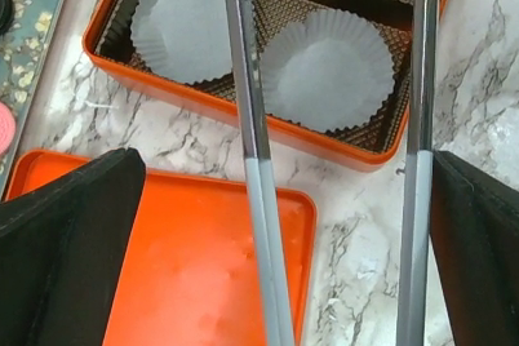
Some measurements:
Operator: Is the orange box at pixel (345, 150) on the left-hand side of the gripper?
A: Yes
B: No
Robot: B: No
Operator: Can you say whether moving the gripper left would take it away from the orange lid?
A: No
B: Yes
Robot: A: No
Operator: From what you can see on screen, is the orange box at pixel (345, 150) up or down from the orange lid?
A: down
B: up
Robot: B: up
